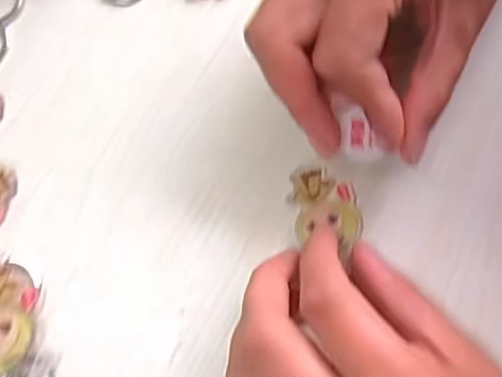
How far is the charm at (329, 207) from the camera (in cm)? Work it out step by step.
Opposite edges: (301, 168), (301, 244)
Real size ≈ 3.2 cm
Size in pixels = 244 - 168 = 76 px
Focal length ≈ 620 px
Distance from the camera = focal length × real size / size in pixels = 620 × 3.2 / 76 = 26.1 cm
